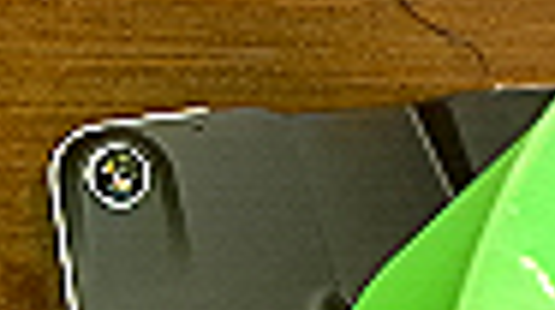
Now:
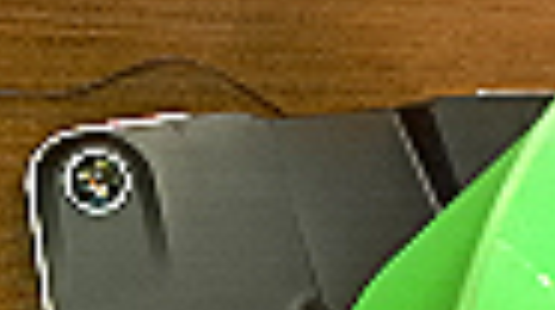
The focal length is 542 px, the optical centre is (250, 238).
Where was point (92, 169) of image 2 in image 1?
[116, 163]
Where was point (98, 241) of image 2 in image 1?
[120, 235]
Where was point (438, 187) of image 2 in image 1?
[456, 183]
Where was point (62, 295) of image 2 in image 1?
[86, 289]
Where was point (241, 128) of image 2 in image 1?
[259, 122]
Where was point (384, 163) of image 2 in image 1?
[402, 158]
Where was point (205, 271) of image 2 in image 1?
[226, 265]
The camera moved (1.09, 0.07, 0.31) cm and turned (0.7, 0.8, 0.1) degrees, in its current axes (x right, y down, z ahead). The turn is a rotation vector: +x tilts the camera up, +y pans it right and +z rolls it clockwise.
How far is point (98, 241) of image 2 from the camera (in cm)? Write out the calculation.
Same point in image 1: (120, 235)
Lens distortion: small
Corrected for the turn = (120, 235) rotated by (-0.7, -0.8, -0.1) degrees = (112, 242)
Disparity in x = 112 − 98 = 14 px
Pixels from centre = 112 − 250 = -138 px
Depth = (focal length × move right − pixels from centre × move ahead) ÷ disparity = (542 × 1.09 − (-138) × 0.31) ÷ 14 = (590.78 − (-42.78)) ÷ 14 = 633.56 ÷ 14 = 45.3 cm
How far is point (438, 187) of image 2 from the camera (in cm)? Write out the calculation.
Same point in image 1: (456, 183)
Lens distortion: small
Corrected for the turn = (456, 183) rotated by (-0.7, -0.8, -0.1) degrees = (447, 190)
Disparity in x = 447 − 438 = 9 px, too small to triangulate
Estimated depth ≈ 60.1 cm
